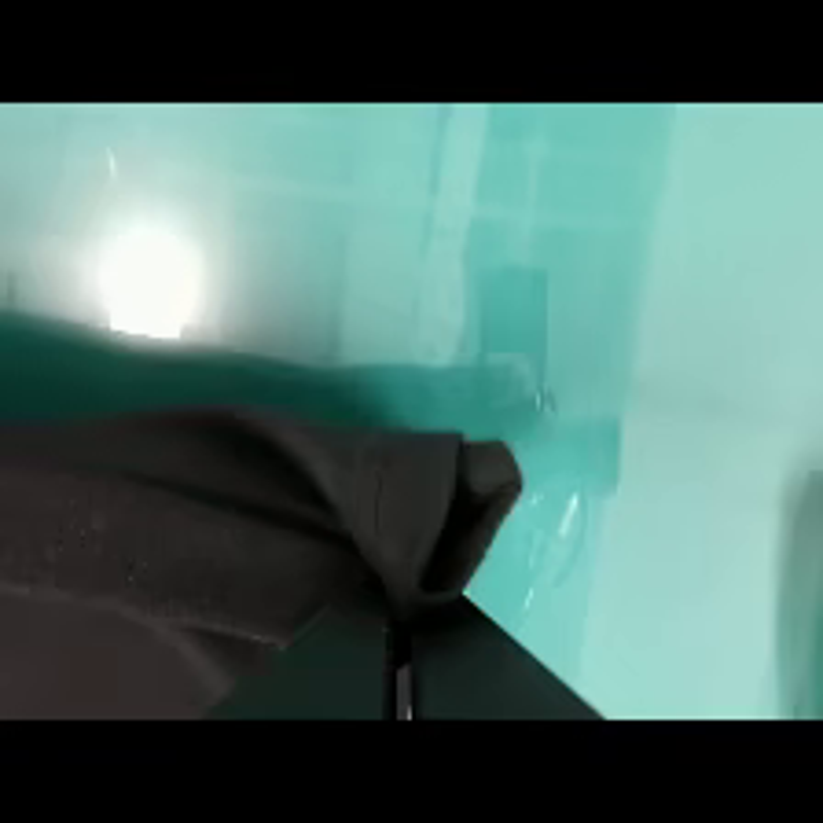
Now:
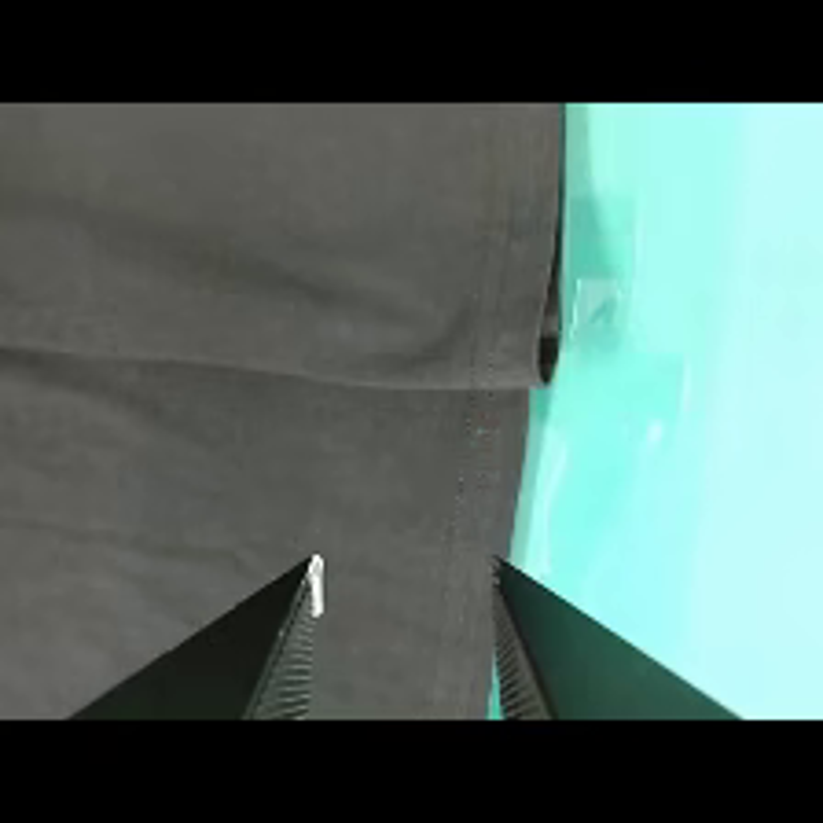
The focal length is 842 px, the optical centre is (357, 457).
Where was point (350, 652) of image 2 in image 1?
out of view
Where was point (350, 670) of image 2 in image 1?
out of view
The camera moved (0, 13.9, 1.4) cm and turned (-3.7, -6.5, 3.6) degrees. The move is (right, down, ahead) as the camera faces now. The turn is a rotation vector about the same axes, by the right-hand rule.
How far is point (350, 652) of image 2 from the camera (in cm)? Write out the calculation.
In image 1: out of view, so can't triangulate
Estimated depth ≈ 34.9 cm
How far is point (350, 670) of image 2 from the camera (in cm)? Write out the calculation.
In image 1: out of view, so can't triangulate
Estimated depth ≈ 35.1 cm
